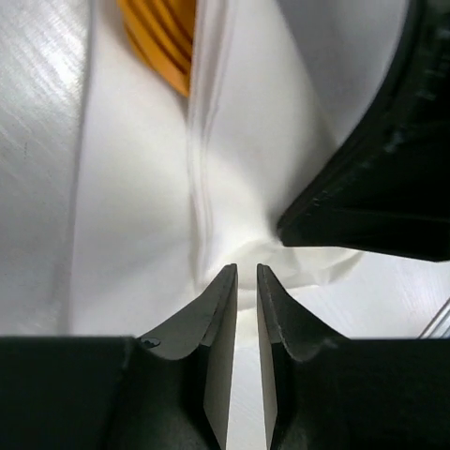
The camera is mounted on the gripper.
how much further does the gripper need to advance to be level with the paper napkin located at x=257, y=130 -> 6.4 centimetres.
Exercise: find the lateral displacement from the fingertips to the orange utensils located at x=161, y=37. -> Left: 2.6 centimetres.
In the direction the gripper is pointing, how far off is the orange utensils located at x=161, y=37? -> 5.3 centimetres.
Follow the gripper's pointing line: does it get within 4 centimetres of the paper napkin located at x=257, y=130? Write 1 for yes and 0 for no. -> 1
